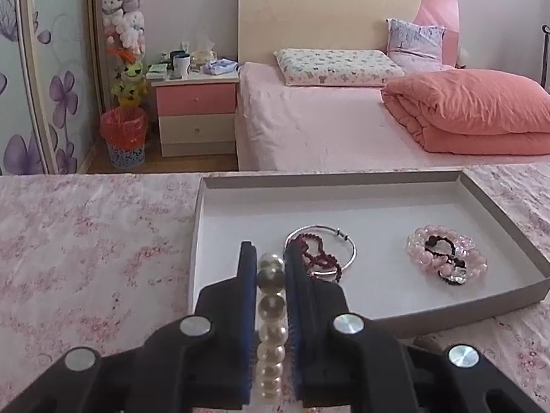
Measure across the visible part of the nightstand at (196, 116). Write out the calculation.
Actual size ~ 46.6 cm
Opposite edges: (194, 72), (198, 155)
Size in the image = sqrt((198 - 194)**2 + (155 - 72)**2) = 83 px
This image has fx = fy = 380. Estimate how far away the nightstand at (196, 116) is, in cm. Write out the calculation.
Distance from the camera = focal length * actual size / size in the image = 380 * 46.6 / 83 = 213.3 cm
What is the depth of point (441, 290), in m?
0.301
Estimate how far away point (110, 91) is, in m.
2.021
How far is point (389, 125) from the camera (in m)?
1.480
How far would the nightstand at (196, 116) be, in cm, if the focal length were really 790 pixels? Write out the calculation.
Distance from the camera = focal length * actual size / size in the image = 790 * 46.6 / 83 = 443.5 cm
